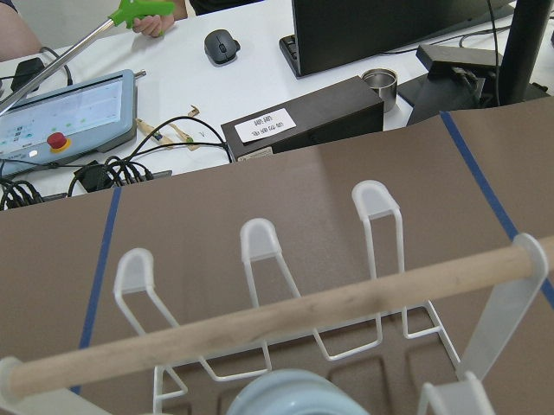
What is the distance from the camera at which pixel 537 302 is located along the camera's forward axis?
0.319 metres

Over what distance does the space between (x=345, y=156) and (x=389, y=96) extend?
0.752ft

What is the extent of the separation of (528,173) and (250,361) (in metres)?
0.326

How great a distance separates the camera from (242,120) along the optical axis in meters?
0.598

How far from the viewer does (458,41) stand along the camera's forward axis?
0.741m

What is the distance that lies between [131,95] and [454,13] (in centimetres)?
56.6

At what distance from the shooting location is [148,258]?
21.2 centimetres

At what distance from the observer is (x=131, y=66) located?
90.4 centimetres

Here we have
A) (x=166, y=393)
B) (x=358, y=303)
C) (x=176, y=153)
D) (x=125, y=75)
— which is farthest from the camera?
(x=125, y=75)

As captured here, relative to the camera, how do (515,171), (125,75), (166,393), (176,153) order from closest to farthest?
1. (166,393)
2. (515,171)
3. (176,153)
4. (125,75)

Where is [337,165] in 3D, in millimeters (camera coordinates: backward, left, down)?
(-455, -67, -46)

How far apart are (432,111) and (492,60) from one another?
156 mm

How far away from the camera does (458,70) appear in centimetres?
61.1

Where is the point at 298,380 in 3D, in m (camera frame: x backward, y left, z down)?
(-0.169, -0.008, 0.074)

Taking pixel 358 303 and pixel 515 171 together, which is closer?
pixel 358 303

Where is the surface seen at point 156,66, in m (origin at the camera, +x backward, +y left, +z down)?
(-0.886, 0.270, -0.311)

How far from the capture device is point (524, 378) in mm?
286

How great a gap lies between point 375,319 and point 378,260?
2.27 inches

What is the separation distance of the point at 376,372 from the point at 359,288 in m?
0.178

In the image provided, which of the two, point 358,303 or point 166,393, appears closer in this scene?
point 358,303

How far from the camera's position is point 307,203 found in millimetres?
425

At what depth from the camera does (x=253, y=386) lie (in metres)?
0.190

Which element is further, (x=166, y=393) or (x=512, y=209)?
(x=512, y=209)
